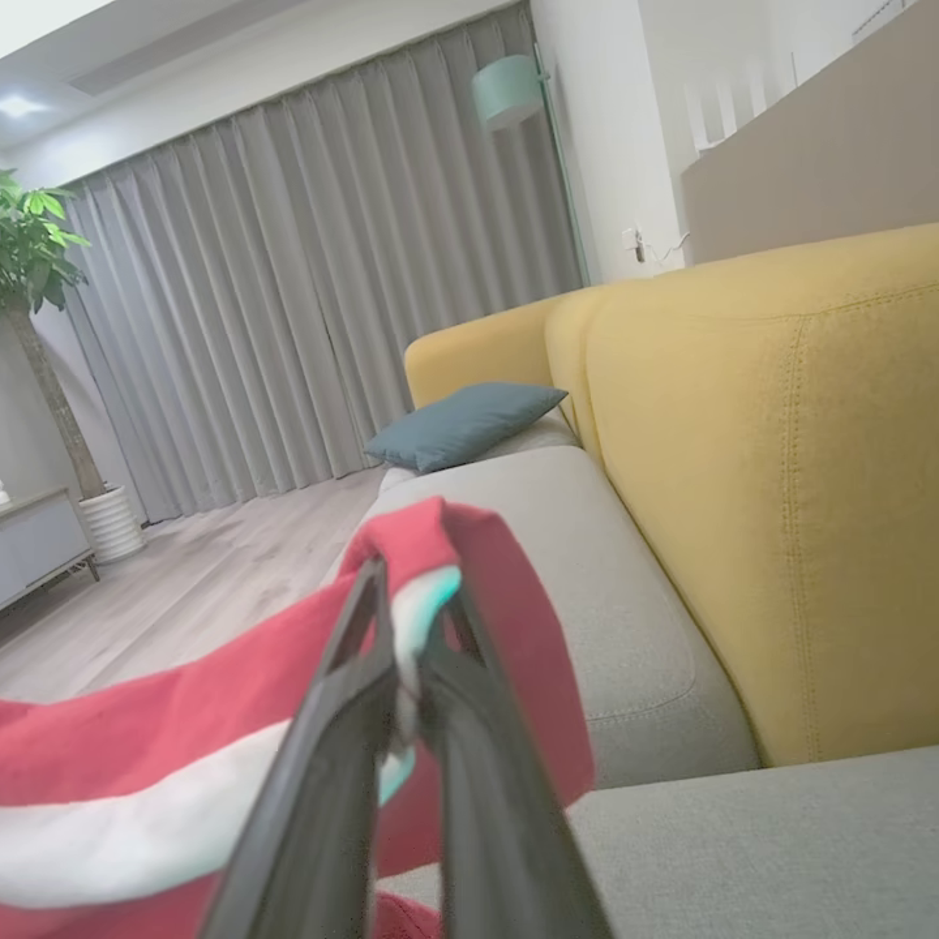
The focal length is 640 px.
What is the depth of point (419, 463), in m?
1.653
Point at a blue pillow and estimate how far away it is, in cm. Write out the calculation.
Pixel: (492, 408)
Opposite edges: (388, 462), (541, 387)
Apparent size = √((541 - 388)² + (462 - 387)²) = 170 px
Actual size ≈ 47.0 cm
Depth = focal length × actual size / apparent size = 640 × 47.0 / 170 = 176.9 cm
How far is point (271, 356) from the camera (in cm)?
374.7
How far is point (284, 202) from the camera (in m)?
3.491
